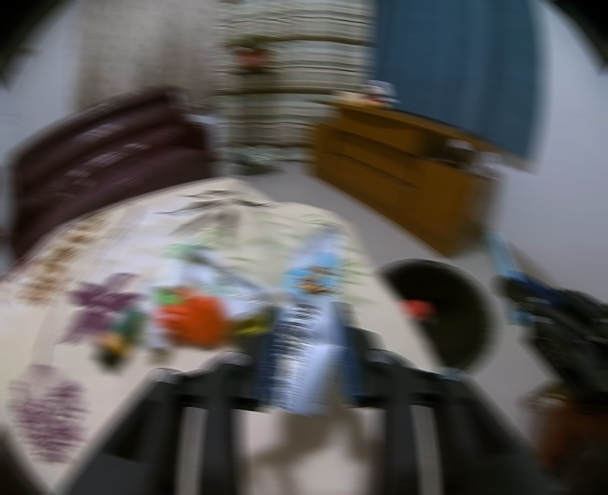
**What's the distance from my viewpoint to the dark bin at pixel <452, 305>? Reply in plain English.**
The estimated depth of the dark bin at pixel <452, 305> from the camera is 42 cm.

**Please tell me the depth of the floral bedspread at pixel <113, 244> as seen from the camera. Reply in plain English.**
Along the camera's viewing axis, the floral bedspread at pixel <113, 244> is 27 cm out.

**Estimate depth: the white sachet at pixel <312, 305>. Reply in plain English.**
The camera is separated from the white sachet at pixel <312, 305> by 11 cm.

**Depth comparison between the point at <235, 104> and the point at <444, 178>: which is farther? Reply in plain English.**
Of the point at <235, 104> and the point at <444, 178>, the more distant from the viewpoint is the point at <235, 104>.

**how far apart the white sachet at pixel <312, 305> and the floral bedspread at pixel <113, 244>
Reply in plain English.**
The white sachet at pixel <312, 305> and the floral bedspread at pixel <113, 244> sit about 35 cm from each other.

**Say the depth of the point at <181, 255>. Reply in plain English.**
In camera coordinates, the point at <181, 255> has a depth of 23 cm.

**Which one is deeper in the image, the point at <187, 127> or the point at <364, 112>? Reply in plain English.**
Checking the point at <364, 112> against the point at <187, 127>, the farther from the camera turns out to be the point at <187, 127>.

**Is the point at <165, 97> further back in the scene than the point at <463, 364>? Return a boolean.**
True

